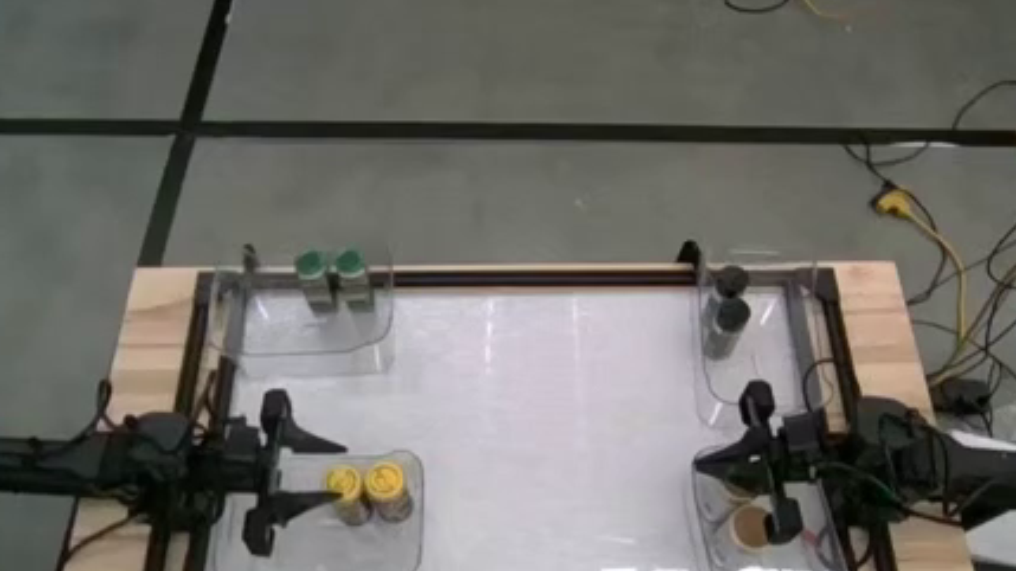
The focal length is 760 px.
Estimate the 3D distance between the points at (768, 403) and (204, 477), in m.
0.654
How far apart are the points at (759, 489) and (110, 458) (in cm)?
73.4
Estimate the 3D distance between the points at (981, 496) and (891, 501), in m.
0.102
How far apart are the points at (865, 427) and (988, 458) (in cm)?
17.9
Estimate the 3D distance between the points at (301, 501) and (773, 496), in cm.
53.6
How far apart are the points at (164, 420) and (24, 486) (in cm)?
26.5
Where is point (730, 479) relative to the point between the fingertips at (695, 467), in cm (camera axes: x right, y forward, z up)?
4.2, -0.1, -1.4
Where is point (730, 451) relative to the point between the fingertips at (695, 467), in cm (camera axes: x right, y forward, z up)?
3.9, -0.8, 2.0
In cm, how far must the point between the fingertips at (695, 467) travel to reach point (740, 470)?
5.1
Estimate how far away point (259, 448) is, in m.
0.865
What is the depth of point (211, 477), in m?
0.842
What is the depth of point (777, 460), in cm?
87.8
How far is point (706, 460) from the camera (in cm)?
88.4
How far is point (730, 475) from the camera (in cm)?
87.2
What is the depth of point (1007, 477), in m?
0.830
